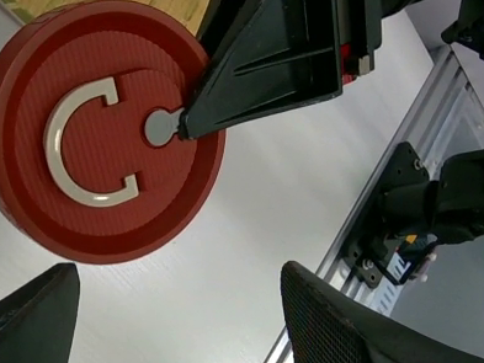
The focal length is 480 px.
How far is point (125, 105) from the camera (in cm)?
21.1
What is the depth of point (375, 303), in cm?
57.5
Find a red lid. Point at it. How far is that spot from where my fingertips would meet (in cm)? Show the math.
Where the fingertips would meet: at (175, 274), depth ~ 14.9 cm
Red lid: at (72, 169), depth ~ 20.8 cm
Forward = object depth - fingertip depth = 20.8 - 14.9 = 5.9 cm
Right of the fingertips ~ -4.4 cm
Down from the fingertips ~ -3.8 cm
Distance = sqrt(forward**2 + right**2 + down**2) = sqrt(5.9**2 + (-4.4)**2 + (-3.8)**2) = 8.3 cm
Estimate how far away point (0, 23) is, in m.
0.357
